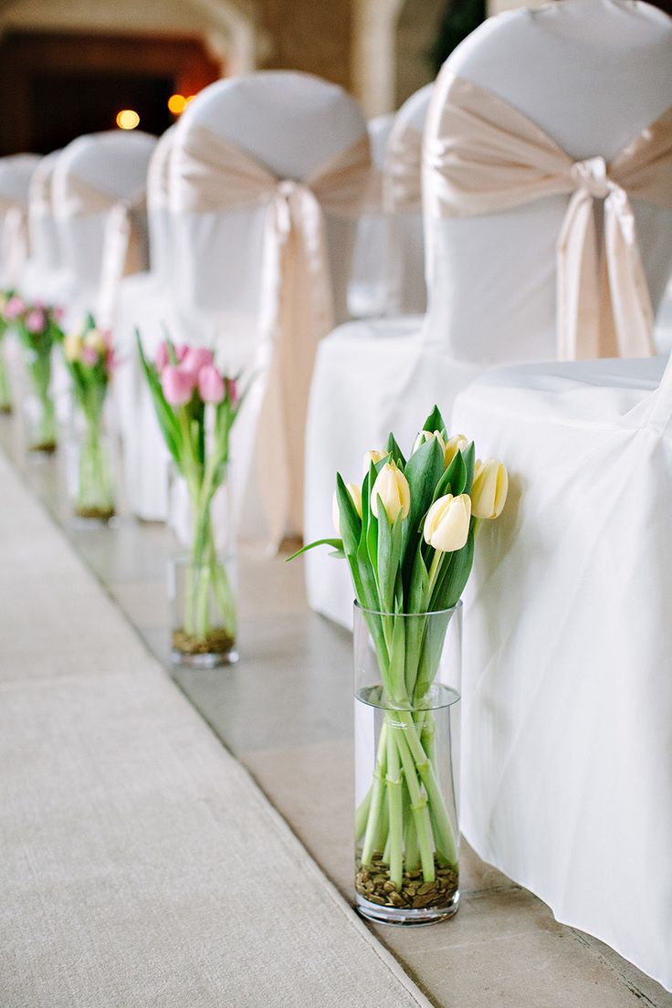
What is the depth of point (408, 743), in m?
1.400
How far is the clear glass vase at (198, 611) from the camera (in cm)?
237.1
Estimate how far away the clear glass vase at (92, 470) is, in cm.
353.3
